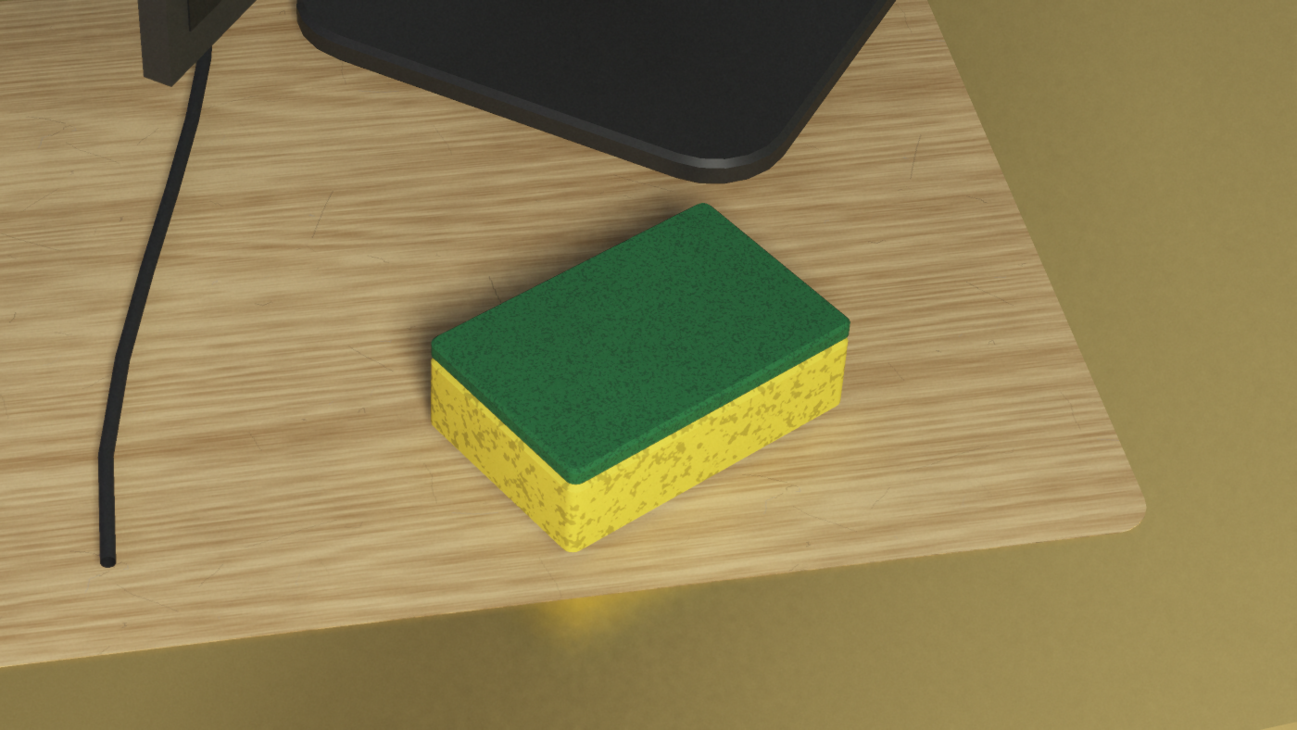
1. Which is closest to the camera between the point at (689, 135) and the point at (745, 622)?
The point at (745, 622).
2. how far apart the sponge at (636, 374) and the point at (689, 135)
5.3 inches.
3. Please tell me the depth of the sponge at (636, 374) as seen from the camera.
34.2 inches.
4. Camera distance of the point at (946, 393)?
36.1 inches.
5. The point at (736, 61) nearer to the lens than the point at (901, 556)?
Nope.
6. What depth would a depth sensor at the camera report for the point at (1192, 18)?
41.4 inches.
